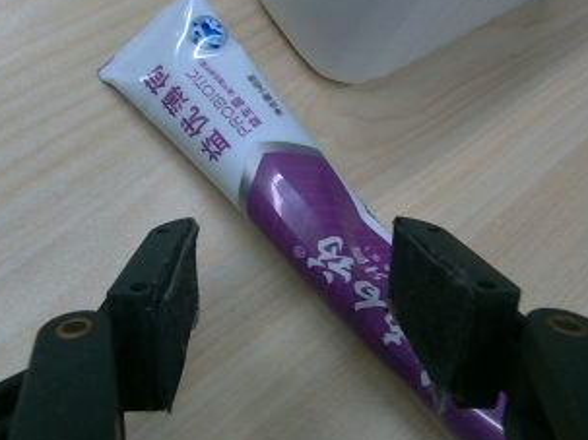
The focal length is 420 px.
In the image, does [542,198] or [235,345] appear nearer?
[235,345]

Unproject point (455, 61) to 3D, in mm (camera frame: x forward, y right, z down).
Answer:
(179, 66, -66)

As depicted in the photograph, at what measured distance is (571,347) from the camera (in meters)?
0.064

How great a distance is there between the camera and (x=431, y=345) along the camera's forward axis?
82mm

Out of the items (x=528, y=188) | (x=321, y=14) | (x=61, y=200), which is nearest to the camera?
(x=61, y=200)

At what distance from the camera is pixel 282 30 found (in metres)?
0.162

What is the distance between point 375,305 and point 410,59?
10.3cm

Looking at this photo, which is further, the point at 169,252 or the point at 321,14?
the point at 321,14

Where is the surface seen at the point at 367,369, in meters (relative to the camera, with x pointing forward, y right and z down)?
(0.135, 0.023, 0.047)

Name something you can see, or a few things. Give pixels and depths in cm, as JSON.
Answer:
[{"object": "toothpaste tube", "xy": [307, 198], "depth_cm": 12.9}]

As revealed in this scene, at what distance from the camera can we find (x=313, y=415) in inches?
4.99

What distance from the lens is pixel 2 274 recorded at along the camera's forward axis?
0.381 ft

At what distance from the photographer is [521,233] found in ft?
0.535

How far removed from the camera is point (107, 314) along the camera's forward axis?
0.066 metres

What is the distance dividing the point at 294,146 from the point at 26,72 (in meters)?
0.094

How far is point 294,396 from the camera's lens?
12.7cm

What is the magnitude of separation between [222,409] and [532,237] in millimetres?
128

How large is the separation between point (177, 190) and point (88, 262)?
0.035 metres
